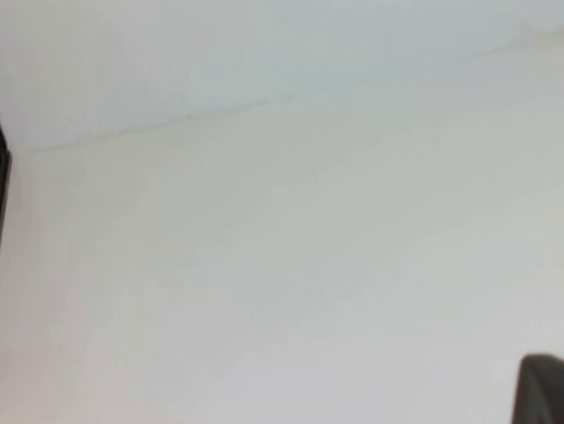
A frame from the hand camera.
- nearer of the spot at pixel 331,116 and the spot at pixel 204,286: the spot at pixel 204,286
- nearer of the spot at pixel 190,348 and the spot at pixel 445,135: the spot at pixel 190,348
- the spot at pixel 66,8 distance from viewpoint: 54.9 centimetres
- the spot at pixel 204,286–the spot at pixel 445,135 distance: 22.0 centimetres
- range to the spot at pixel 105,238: 49.0 centimetres
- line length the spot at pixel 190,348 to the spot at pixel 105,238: 12.5 centimetres
